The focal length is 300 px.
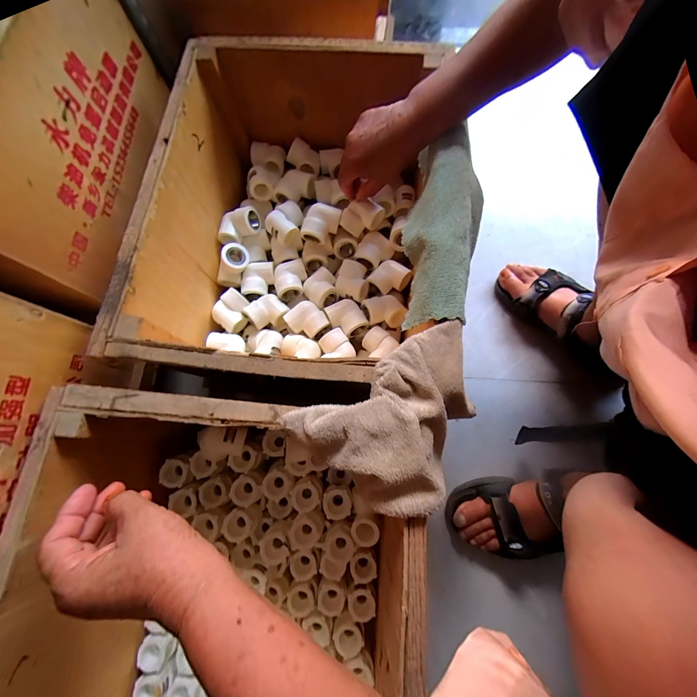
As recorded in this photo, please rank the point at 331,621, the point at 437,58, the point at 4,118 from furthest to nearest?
the point at 331,621, the point at 437,58, the point at 4,118

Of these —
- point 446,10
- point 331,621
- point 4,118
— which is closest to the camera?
point 4,118

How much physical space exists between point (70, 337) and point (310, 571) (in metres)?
0.41

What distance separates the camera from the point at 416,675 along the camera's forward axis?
213 mm

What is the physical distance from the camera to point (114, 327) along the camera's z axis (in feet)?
0.94

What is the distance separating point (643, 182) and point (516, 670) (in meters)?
0.29

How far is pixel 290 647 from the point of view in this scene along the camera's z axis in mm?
158

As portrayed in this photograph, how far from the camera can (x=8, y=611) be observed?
23.5 centimetres

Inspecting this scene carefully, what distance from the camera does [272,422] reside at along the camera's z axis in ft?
0.84

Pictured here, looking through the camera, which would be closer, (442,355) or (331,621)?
(442,355)

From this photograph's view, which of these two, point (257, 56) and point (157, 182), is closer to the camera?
point (157, 182)

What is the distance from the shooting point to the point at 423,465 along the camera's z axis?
0.745 ft

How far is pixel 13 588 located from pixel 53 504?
0.197 ft

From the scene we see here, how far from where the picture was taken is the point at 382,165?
34.7 centimetres

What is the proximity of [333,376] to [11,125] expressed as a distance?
0.38 m

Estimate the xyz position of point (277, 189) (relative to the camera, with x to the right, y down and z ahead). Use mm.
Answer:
(-111, -248, 462)

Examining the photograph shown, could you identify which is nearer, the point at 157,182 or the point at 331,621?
the point at 157,182

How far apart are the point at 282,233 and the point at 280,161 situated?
0.14 meters

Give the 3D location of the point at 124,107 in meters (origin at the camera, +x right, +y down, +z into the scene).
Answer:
(-0.316, -0.341, 0.420)

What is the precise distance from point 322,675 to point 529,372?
499 mm

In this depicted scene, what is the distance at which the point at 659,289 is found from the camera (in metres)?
0.16

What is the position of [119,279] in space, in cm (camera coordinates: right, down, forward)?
(-23.2, -7.0, 30.0)

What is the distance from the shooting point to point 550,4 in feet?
0.87
